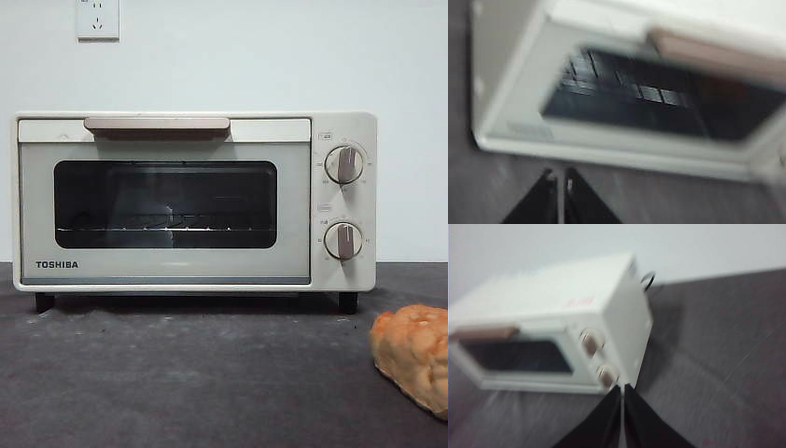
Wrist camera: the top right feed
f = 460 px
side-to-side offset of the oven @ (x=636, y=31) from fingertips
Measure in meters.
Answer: 0.051 m right, roughly.
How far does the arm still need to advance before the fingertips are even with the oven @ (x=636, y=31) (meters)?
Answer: Looks like 0.189 m.
